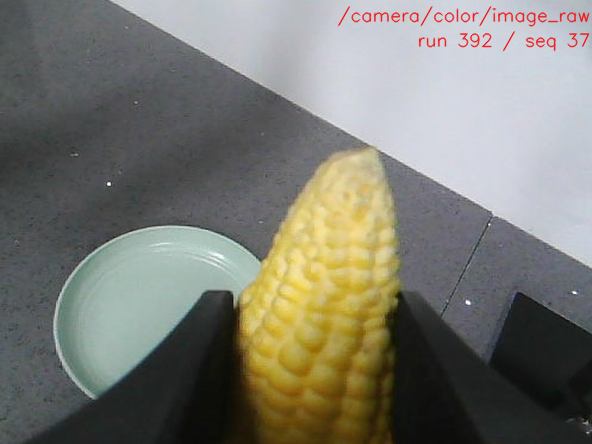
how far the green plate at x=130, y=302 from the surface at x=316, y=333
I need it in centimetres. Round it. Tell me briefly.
Around 48 cm.
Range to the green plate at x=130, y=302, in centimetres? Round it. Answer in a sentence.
It's 56 cm away.
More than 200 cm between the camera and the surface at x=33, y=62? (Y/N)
N.
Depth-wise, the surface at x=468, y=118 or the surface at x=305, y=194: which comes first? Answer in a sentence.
That would be the surface at x=305, y=194.
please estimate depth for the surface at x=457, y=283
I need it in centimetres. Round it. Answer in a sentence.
It's about 66 cm away.
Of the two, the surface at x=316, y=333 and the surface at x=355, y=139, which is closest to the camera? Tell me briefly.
Looks like the surface at x=316, y=333.
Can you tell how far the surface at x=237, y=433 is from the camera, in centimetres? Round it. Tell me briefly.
12 cm.
